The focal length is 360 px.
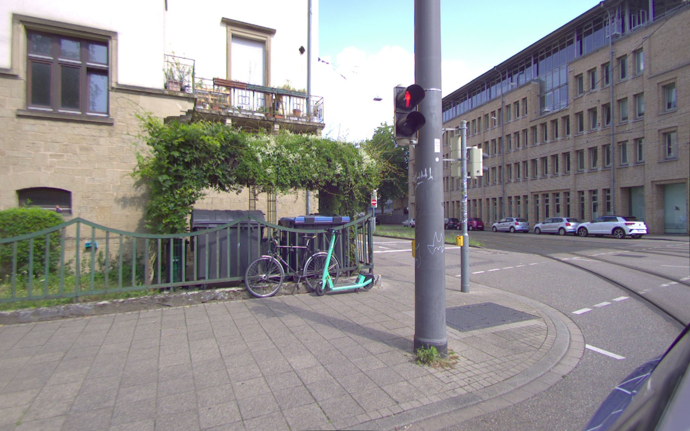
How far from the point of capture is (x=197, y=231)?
586 cm

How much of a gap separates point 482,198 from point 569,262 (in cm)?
3574

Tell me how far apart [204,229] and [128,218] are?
4089 mm

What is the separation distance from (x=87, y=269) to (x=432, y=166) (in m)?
8.45

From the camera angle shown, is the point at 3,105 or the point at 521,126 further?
the point at 521,126

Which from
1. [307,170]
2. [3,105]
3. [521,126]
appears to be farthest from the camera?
[521,126]

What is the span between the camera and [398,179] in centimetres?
6980

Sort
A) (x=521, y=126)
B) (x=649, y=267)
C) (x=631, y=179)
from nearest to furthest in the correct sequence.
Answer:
(x=649, y=267) → (x=631, y=179) → (x=521, y=126)

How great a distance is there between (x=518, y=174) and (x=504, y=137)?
4580 mm

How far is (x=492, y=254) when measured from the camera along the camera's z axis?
14.1 metres

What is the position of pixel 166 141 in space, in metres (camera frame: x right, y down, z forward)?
(-2.99, -1.16, 6.14)

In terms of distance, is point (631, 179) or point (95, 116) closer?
point (95, 116)

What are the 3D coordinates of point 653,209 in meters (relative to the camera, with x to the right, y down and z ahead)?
(22.68, -0.12, 25.85)

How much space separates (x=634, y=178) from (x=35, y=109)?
1380 inches

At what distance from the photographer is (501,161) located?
136 ft

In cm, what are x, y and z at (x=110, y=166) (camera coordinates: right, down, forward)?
(-555, -105, 861)

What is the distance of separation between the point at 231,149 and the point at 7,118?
5485 mm

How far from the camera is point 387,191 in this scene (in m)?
67.1

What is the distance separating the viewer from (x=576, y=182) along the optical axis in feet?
105

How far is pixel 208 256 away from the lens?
6.17 m

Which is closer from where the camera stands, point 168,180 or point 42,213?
point 168,180

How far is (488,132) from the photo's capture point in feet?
143

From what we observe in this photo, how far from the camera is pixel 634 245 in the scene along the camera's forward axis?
17.7 metres
